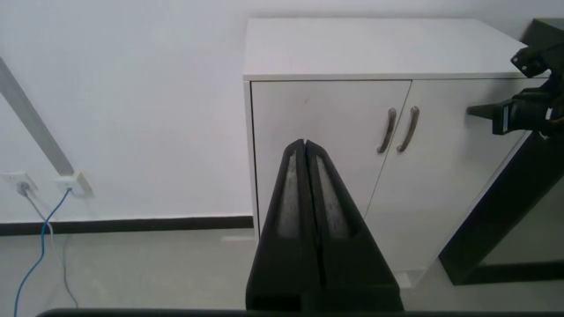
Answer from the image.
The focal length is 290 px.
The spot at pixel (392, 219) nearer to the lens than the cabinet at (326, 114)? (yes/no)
No.
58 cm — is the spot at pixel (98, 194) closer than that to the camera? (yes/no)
No.
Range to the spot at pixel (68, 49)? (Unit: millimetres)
~564 mm.
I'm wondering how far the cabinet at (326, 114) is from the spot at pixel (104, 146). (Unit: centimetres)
~59.8 cm.
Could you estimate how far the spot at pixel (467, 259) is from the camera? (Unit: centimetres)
~78.3 cm.
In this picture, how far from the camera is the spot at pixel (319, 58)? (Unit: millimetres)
~395 mm.
